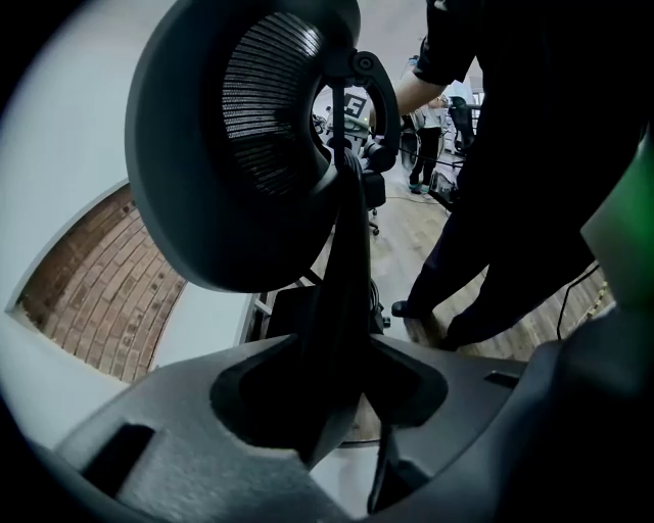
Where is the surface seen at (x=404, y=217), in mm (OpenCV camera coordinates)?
(843, -448, 1581)

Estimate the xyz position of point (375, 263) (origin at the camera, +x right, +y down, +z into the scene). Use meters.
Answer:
(0.420, 0.049, 1.325)

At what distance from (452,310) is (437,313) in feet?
0.346

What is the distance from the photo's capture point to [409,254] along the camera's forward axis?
4.109 ft

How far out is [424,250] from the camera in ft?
4.001

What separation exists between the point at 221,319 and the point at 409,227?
1.653m

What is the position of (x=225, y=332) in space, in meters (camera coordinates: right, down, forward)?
(-0.342, 0.251, 0.431)

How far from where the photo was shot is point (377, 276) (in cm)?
123.2

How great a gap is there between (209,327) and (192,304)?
0.832ft

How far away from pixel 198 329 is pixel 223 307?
14.8cm

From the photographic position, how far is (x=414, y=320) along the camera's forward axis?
0.903 meters

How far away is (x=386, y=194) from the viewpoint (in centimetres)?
198.8

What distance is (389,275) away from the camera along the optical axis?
119.4 centimetres

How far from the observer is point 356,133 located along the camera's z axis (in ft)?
0.975

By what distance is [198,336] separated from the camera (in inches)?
17.74

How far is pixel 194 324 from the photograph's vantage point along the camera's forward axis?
1.632 ft
